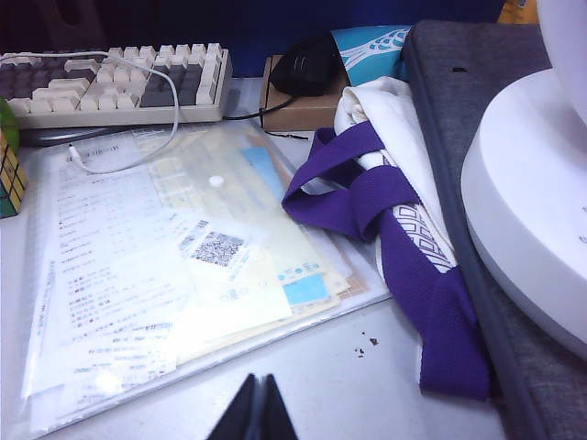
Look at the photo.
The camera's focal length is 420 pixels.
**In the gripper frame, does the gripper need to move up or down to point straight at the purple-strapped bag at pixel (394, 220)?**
down

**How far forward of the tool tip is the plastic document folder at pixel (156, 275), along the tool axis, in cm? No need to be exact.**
15 cm

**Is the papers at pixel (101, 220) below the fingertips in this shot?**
no

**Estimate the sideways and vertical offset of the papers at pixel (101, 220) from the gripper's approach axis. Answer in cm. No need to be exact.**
left 15 cm, down 9 cm

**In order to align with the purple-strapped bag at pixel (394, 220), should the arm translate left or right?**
right

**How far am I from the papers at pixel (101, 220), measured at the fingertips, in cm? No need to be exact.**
27 cm

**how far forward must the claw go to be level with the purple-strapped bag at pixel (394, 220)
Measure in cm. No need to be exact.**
16 cm

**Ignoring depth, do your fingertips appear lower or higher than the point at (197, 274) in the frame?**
lower

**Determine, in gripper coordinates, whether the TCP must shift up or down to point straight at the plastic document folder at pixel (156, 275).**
down

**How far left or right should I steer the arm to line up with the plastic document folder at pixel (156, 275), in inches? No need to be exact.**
left 3 in

